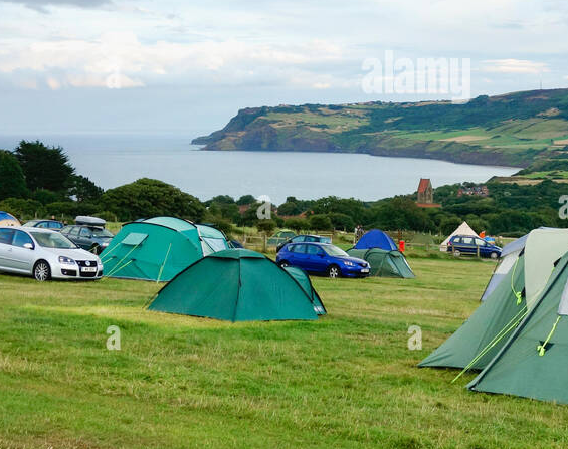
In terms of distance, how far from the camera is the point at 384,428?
1022cm

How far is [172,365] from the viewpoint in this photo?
1404 centimetres

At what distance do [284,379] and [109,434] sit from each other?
12.2 feet

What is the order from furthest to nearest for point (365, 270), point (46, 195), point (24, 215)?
point (46, 195) → point (24, 215) → point (365, 270)

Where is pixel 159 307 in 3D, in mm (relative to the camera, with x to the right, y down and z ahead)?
(-2570, 1723, 20168)

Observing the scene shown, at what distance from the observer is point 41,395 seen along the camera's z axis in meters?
11.8

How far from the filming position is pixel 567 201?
158ft

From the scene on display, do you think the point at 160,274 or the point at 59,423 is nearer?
the point at 59,423

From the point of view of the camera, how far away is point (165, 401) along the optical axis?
38.7 feet

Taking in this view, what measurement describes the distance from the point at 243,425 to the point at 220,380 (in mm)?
2388

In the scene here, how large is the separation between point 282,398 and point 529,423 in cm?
314

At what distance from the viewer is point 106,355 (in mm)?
14559

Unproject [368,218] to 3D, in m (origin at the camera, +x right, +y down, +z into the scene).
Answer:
(6.58, -0.46, 70.91)

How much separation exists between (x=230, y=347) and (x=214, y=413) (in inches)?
178

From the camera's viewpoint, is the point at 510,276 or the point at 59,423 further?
the point at 510,276

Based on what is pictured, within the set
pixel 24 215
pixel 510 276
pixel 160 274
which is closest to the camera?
pixel 510 276

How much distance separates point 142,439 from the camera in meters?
9.70

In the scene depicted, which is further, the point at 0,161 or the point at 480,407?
the point at 0,161

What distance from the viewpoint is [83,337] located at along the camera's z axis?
1604 centimetres

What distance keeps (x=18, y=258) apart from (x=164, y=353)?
13464 mm

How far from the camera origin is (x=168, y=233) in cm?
2877

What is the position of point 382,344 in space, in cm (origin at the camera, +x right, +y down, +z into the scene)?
(179, 214, 1662)

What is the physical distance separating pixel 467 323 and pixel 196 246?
15.4 metres
